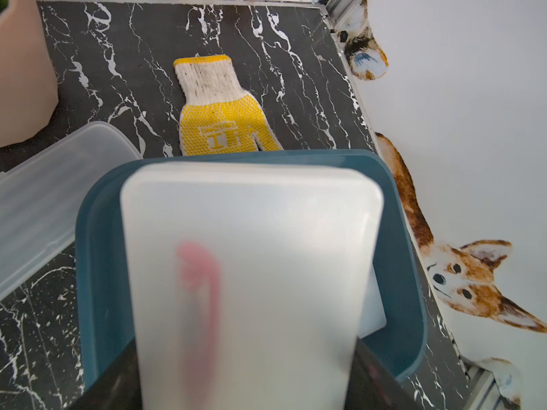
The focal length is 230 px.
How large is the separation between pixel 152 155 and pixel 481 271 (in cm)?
55.8

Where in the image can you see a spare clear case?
(13, 219)

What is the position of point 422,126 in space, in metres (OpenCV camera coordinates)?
(0.265, -0.133, 0.449)

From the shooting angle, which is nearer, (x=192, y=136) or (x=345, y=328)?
(x=345, y=328)

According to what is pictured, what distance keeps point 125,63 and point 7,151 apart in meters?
0.145

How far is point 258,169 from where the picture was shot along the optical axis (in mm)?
65

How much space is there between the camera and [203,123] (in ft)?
0.908

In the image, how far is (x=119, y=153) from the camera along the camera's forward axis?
0.210m

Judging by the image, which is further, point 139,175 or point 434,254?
point 434,254

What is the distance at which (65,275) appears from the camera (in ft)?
0.621

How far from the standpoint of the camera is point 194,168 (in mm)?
62

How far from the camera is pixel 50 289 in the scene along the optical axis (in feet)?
0.598

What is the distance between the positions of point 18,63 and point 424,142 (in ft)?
1.794

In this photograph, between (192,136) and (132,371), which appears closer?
(132,371)

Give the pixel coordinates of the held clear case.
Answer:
(244, 277)

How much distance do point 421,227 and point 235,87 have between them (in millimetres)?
444

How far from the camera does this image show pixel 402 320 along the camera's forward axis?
0.321 metres

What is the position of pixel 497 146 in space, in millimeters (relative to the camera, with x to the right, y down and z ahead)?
(328, -82, 384)

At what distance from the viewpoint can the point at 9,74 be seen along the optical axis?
126mm

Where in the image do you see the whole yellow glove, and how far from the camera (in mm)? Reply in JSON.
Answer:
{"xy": [222, 117], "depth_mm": 285}
